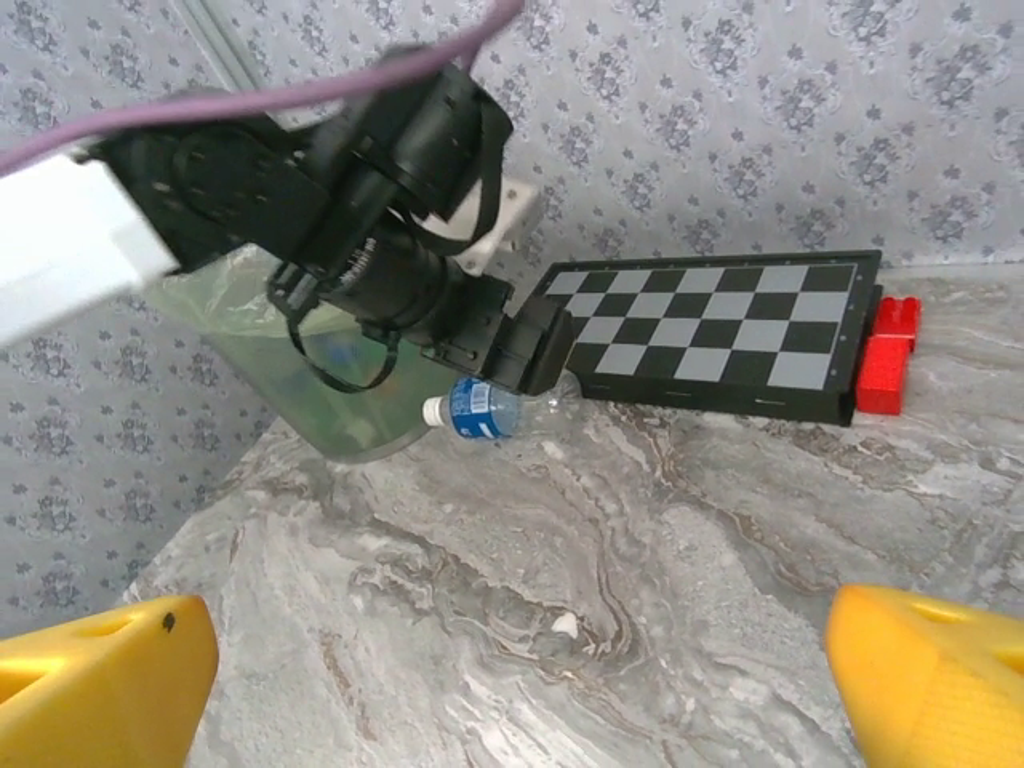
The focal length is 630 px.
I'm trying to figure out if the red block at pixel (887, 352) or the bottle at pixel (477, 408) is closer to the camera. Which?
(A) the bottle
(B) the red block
B

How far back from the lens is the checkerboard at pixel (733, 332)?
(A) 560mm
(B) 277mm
A

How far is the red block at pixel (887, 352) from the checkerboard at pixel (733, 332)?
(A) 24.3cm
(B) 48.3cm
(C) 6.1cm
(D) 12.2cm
D

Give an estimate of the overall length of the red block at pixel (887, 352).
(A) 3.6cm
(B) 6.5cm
B

